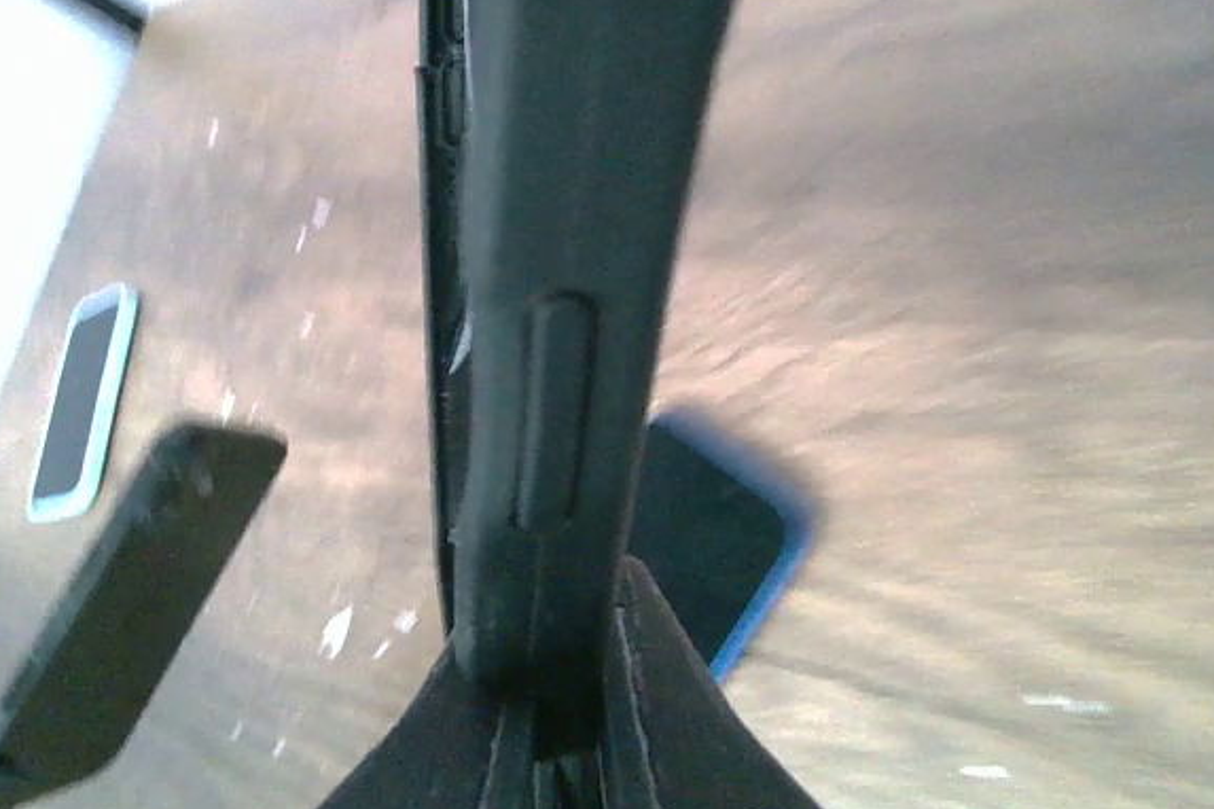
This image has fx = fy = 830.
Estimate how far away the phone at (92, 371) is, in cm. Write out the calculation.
True size ≈ 16.7 cm
Opposite edges: (58, 520), (113, 285)
Size in pixels = √((113 − 58)² + (520 − 285)²) = 241 px
Distance from the camera = focal length × true size ÷ size in pixels = 830 × 16.7 ÷ 241 = 57.5 cm
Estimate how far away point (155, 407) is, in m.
0.529
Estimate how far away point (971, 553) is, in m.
0.231
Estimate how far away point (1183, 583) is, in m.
0.202
